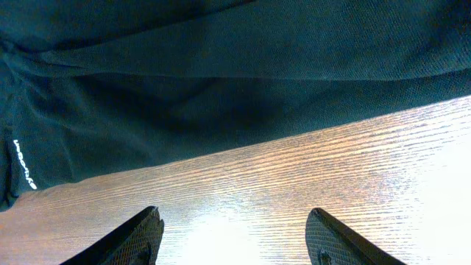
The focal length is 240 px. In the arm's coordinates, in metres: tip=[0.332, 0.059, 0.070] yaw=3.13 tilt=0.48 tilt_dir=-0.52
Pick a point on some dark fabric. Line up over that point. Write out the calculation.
Dark fabric: at (156, 83)
Where the gripper would land: (282, 161)
Offset right in the image ≈ -0.108 m
Offset up in the image ≈ 0.052 m
Image right, in the arm's axes = (cos(yaw), sin(yaw)) = (cos(3.13), sin(3.13)) = (-1.000, 0.012)
Image up, in the arm's axes = (-sin(yaw), cos(yaw)) = (-0.012, -1.000)
Move = offset right × image right + offset up × image up = -0.108 × (-1.000, 0.012) + 0.052 × (-0.012, -1.000) = (0.107, -0.053) m
New position = tip + move = (0.332, 0.059) + (0.107, -0.053) = (0.439, 0.006) m
Length of the move = √(0.107² + (-0.053)²) = 0.119 m
Lined up before the move (within 0.02 m)? 0.119 ≥ 0.02, so no
